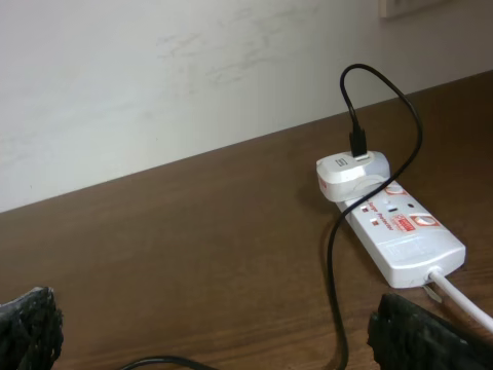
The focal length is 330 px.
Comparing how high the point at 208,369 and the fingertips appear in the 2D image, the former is lower.
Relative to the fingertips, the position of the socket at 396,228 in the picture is higher.
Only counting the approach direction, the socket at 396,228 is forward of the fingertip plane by 18.4 cm.
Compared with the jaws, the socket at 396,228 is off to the right.
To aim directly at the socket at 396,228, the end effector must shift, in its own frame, down.
